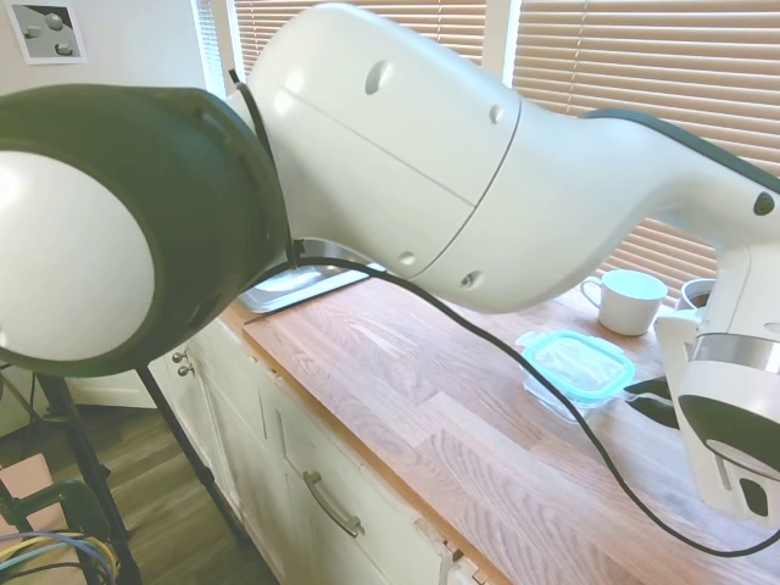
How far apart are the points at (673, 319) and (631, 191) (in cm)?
32.3
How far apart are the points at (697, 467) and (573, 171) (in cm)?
43.1
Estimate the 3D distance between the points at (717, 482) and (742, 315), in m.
0.24
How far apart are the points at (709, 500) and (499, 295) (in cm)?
43.0
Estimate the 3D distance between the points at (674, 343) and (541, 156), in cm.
38.5
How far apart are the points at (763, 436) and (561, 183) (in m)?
0.22
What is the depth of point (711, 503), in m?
0.47
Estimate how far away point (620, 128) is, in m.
0.23
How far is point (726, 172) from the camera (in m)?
0.26
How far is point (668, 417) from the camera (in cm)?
51.9
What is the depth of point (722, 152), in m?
0.26
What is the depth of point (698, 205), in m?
0.27
